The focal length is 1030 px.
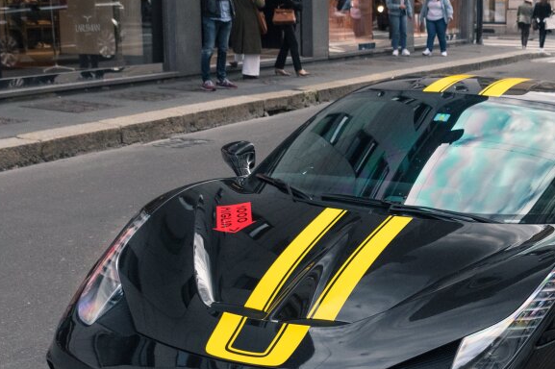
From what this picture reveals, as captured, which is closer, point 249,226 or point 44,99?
point 249,226

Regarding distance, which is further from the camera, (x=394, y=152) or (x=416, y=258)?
(x=394, y=152)

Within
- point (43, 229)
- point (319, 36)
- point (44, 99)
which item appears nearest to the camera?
point (43, 229)

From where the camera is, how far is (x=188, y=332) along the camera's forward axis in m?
3.11

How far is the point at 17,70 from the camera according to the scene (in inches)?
545

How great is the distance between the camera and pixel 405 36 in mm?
23634

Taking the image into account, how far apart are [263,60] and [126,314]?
685 inches

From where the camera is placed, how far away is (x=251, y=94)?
14.4m

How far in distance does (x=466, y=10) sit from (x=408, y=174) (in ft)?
83.2

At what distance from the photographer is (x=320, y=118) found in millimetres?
4601

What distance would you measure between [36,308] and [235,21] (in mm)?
11329

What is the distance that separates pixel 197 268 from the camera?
3.46 meters

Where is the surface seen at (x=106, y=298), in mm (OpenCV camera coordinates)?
(-557, 374, 3457)

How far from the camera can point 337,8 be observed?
21710mm

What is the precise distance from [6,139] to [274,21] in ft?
27.1

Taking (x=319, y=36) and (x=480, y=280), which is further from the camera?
(x=319, y=36)

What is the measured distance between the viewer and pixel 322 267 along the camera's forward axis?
3332mm

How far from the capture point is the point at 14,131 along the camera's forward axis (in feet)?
35.1

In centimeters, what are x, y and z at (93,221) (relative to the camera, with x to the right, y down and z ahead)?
(-127, 26, 732)

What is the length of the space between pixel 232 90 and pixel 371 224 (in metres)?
11.5

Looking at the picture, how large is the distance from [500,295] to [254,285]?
30.4 inches

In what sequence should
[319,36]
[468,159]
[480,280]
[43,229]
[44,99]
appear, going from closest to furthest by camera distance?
[480,280], [468,159], [43,229], [44,99], [319,36]

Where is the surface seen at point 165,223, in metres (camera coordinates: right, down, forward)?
(-0.41, 0.14, 3.89)
